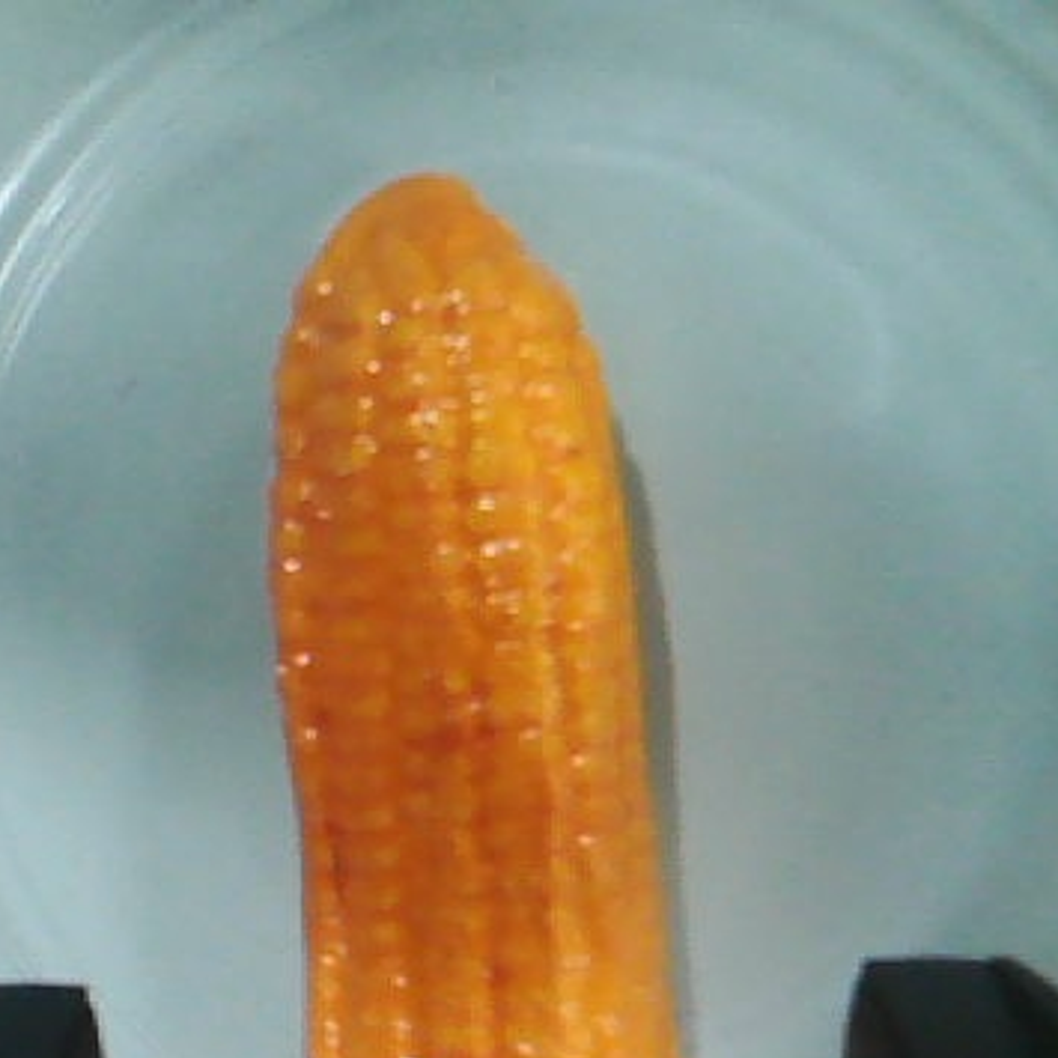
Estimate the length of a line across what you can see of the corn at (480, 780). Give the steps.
Real size ~ 3.8 cm
Edges: (296, 795), (646, 767)
Size in the image = sqrt((646 - 296)**2 + (795 - 767)**2) = 351 px
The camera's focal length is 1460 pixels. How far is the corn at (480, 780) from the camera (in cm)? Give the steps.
Distance = focal length * real size / size in the image = 1460 * 3.8 / 351 = 15.8 cm
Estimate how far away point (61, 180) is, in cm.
18.7
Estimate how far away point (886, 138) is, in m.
0.166
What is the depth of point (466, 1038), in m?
0.155
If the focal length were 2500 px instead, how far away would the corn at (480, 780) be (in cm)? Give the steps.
Distance = focal length * real size / size in the image = 2500 * 3.8 / 351 = 27.1 cm
